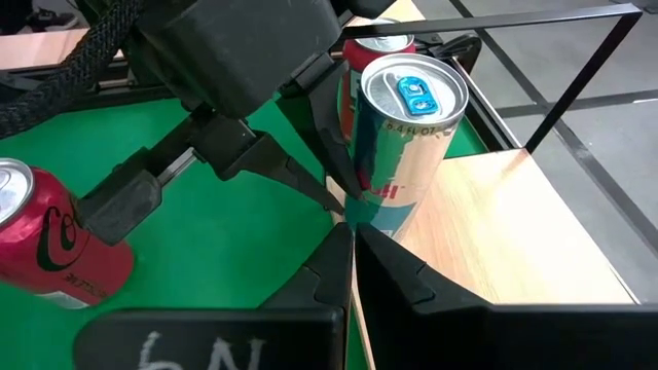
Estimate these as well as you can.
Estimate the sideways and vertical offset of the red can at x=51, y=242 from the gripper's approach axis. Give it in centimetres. Go 17.6 cm left and 4.6 cm down.
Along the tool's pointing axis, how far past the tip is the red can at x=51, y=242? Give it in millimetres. 78 mm along the approach axis.
